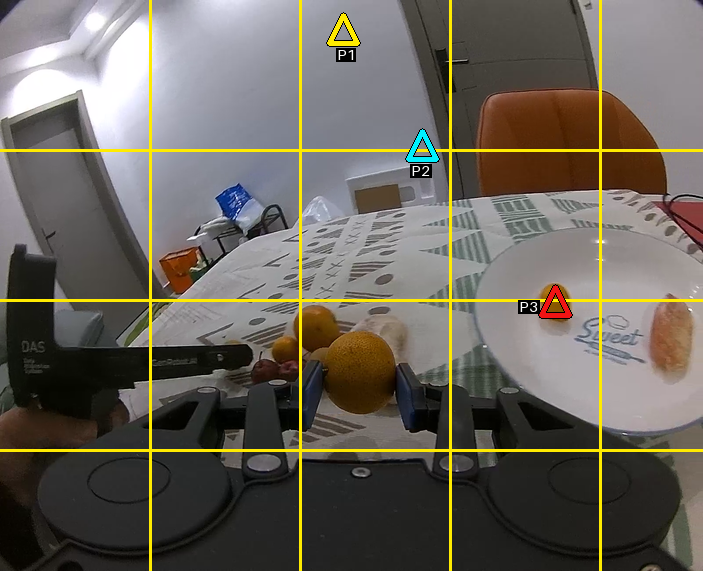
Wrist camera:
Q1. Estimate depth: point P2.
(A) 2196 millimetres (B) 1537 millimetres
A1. (B) 1537 millimetres

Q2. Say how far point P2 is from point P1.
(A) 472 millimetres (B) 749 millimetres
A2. (B) 749 millimetres

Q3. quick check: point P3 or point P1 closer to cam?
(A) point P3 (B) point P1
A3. (A) point P3

